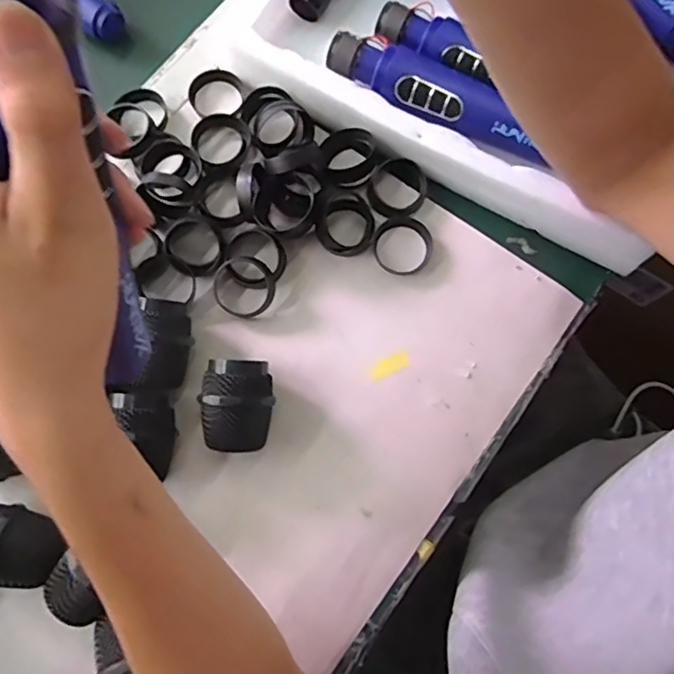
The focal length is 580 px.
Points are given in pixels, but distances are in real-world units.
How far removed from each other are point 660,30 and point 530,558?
39.3 cm

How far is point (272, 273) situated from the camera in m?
0.420

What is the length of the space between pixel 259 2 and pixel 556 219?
29.1 cm

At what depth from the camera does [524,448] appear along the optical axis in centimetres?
56.7

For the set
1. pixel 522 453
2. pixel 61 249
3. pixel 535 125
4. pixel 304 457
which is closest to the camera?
pixel 61 249

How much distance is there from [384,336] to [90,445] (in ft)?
0.830

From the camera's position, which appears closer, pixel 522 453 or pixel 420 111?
pixel 420 111

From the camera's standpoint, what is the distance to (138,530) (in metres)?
0.220

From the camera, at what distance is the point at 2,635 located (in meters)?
0.366

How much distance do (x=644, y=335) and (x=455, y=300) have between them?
31.4 centimetres

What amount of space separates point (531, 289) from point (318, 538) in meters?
0.233

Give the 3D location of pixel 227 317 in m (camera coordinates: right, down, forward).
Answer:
(-0.079, -0.014, 0.423)

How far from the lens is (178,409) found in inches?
15.65

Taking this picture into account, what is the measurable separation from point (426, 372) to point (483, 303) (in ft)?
0.222

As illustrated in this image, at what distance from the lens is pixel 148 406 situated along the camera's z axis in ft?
1.202

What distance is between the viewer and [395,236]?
1.443ft

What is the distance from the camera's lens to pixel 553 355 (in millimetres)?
419

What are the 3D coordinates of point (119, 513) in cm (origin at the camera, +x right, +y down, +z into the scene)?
(-7.9, 6.5, 21.3)

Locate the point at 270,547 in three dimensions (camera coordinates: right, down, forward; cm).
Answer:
(-4.4, 13.8, 38.2)

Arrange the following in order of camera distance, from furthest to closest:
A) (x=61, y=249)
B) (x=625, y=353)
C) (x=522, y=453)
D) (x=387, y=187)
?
(x=625, y=353), (x=522, y=453), (x=387, y=187), (x=61, y=249)

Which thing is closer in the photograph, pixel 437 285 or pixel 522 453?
pixel 437 285

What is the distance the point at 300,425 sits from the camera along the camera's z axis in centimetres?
40.5

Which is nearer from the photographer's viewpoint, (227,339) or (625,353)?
(227,339)
